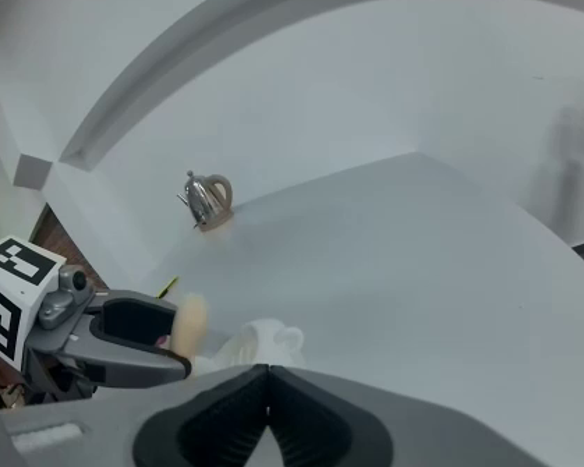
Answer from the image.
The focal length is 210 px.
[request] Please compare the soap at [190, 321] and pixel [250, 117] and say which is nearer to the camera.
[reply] soap at [190, 321]
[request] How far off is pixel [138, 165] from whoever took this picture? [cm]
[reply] 87.8
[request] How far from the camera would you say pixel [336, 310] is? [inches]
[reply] 9.8
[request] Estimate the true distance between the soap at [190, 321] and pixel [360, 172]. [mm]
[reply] 703
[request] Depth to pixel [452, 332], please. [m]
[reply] 0.168
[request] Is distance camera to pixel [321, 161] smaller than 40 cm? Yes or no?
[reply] no
